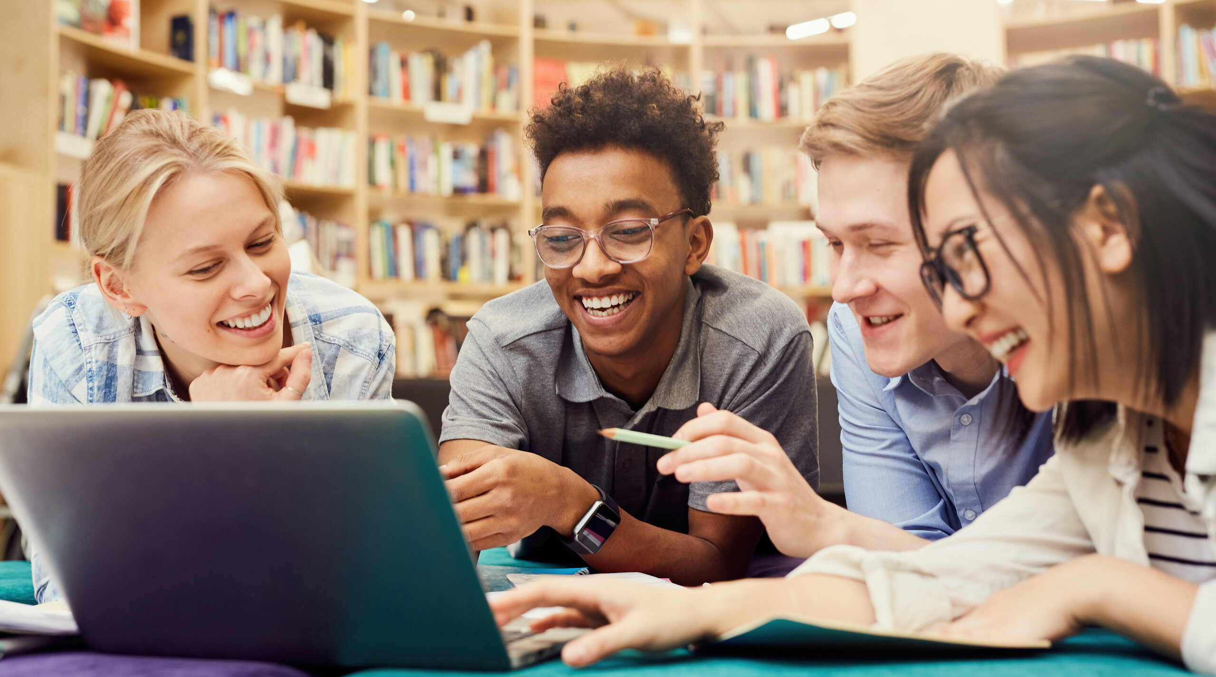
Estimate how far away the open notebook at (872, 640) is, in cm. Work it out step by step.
Edge pixels: (720, 635), (1051, 644)
True span: about 24.8 cm
Span in the image = sqrt((1051 - 720)^2 + (644 - 635)^2) = 331 px
Focal length: about 880 px
Distance = focal length * true span / span in the image = 880 * 24.8 / 331 = 65.9 cm
